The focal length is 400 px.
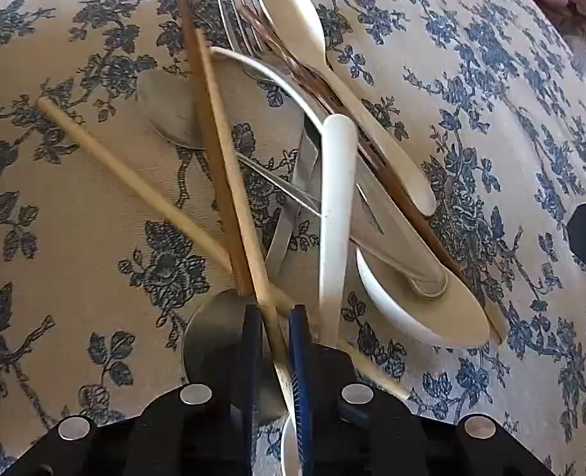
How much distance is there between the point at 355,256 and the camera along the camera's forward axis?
161mm

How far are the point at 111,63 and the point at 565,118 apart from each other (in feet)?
1.12

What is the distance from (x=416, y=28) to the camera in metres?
0.24

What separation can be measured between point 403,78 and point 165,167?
0.485ft

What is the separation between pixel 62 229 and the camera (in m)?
0.13

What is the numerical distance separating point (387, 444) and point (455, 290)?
0.11 m

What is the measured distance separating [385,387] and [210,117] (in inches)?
5.15

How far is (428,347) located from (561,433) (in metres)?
0.11

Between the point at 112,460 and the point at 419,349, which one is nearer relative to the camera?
the point at 112,460

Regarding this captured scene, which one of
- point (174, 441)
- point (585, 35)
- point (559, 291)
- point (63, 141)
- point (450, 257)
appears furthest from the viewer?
point (585, 35)

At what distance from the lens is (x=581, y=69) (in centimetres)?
33.8

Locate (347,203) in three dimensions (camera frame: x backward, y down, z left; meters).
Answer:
(-0.141, -0.012, -0.019)

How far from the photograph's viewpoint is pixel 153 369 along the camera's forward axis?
4.87 inches

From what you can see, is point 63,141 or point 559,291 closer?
point 63,141

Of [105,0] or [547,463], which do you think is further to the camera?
[105,0]

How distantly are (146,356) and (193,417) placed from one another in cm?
6.0

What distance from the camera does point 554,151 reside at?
0.24m

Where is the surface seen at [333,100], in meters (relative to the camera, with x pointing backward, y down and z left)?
(-0.185, -0.067, -0.020)

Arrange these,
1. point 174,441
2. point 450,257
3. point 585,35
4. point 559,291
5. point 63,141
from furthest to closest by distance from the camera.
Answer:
1. point 585,35
2. point 559,291
3. point 450,257
4. point 63,141
5. point 174,441

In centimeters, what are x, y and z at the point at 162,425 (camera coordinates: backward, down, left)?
(-6.8, 3.7, 2.5)

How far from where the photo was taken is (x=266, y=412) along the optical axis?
128 millimetres

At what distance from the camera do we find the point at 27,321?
0.376 ft

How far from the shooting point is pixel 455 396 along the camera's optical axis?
152 millimetres
